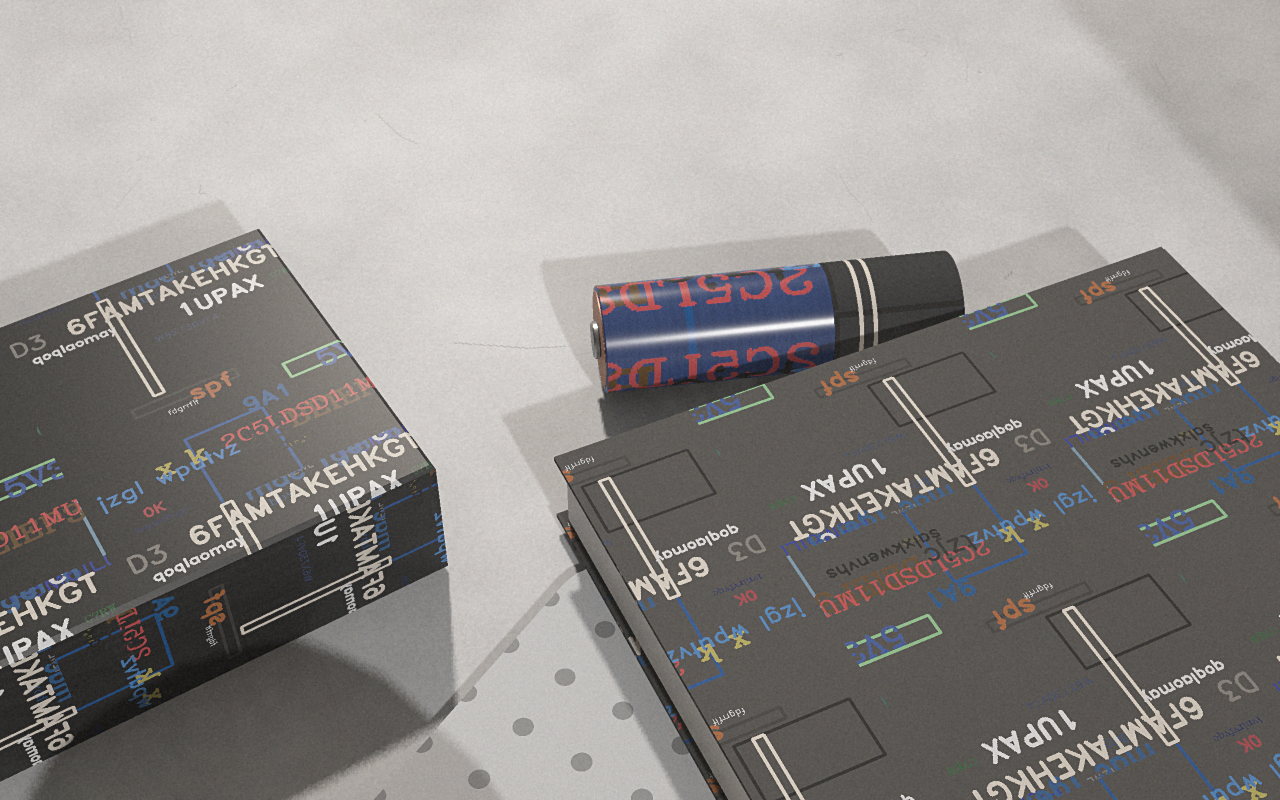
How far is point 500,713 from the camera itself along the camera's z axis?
0.287 m

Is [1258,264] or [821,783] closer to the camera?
[821,783]

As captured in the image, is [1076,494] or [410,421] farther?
[410,421]

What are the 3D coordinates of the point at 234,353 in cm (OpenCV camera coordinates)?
(-7.2, -0.8, 30.8)

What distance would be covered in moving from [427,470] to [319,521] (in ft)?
0.065

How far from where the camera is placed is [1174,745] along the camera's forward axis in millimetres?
264

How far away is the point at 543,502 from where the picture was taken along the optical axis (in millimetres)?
321

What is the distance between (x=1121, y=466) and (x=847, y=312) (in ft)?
0.195

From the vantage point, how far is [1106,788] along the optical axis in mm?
259

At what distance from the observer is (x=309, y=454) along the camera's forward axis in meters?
0.292

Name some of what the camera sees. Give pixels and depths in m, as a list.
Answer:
- battery [765, 318]: 0.328 m

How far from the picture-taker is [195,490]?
28.6cm

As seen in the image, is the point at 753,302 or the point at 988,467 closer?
the point at 988,467

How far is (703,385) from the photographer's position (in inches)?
13.45

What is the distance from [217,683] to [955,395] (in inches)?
5.48

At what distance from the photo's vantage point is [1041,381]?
31.7cm

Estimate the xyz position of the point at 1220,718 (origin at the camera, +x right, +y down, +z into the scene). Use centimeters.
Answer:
(9.0, 4.9, 26.8)

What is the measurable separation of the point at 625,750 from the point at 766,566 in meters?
0.038
